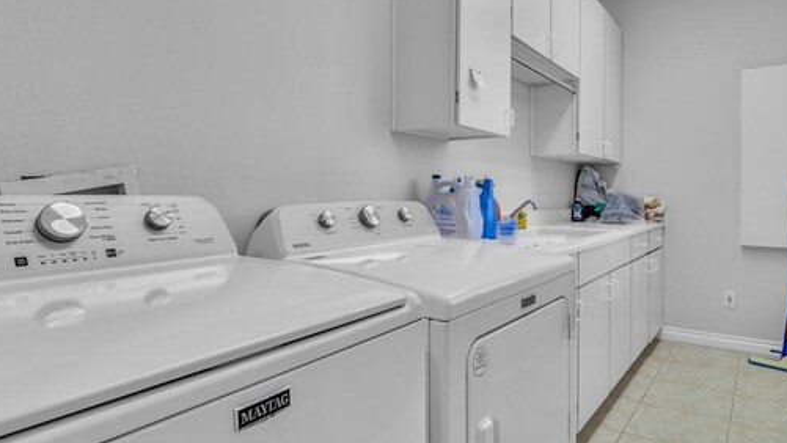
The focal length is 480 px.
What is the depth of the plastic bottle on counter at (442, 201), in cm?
186.2
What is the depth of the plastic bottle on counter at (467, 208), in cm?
184.5
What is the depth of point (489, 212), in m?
2.012
